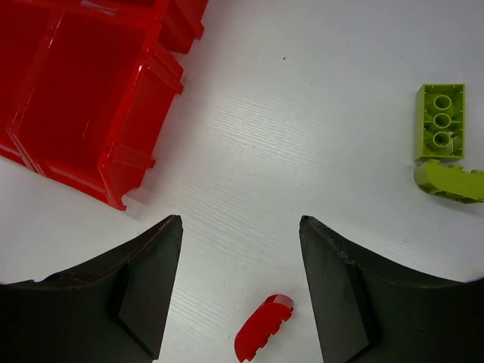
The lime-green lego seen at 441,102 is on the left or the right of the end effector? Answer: right
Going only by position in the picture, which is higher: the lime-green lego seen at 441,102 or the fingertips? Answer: the lime-green lego seen at 441,102
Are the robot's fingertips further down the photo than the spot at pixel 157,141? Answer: yes
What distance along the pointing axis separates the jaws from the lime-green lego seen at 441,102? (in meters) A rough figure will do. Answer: 0.14 m
